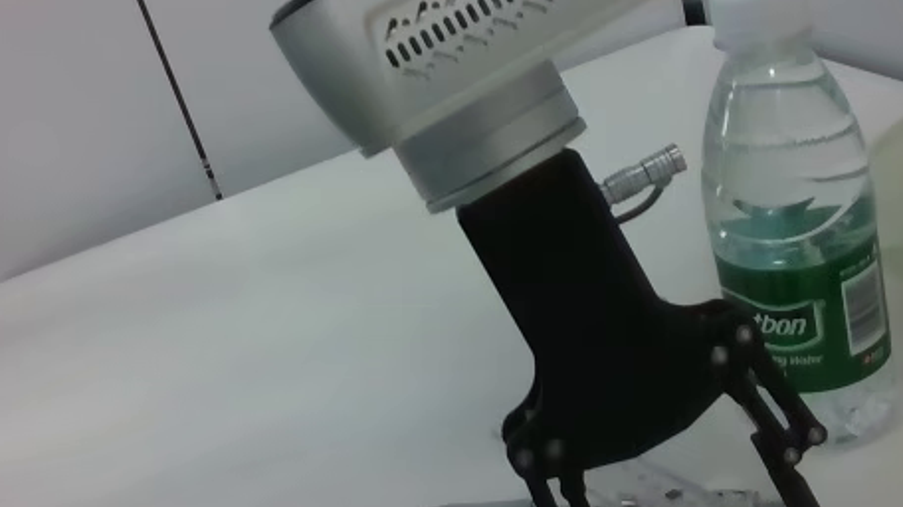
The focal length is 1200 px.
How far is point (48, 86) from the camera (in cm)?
84.7
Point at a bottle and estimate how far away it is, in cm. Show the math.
Pixel: (789, 197)
Opposite edges: (707, 222), (873, 195)
Span in pixels = √((873 − 707)² + (222 − 195)²) = 168 px
True span ≈ 5.8 cm
Depth = focal length × true span ÷ span in pixels = 1200 × 5.8 ÷ 168 = 41.4 cm
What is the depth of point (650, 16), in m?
0.986
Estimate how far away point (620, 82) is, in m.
0.908
